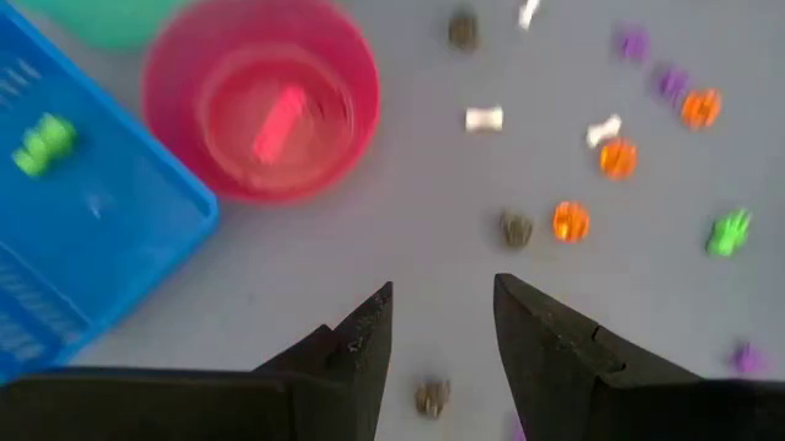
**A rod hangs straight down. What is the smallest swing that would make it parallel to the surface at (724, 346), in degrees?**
~90 deg

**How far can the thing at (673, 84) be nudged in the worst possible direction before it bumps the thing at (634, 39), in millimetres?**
~18 millimeters

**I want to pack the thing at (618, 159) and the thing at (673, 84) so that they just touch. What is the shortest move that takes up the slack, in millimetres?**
~46 millimeters

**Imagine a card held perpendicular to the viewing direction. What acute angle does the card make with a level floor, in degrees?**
~10 deg

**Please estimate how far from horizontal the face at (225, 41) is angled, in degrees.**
~68 deg

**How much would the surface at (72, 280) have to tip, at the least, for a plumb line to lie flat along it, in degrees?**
~89 deg

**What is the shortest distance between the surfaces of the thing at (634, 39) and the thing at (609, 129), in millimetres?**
~44 millimeters

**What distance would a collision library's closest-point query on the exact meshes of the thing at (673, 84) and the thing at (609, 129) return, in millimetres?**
~41 millimeters

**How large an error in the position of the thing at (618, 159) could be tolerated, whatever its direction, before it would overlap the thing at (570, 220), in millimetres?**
~28 millimeters

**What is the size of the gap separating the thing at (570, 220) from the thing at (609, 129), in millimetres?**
~41 millimeters

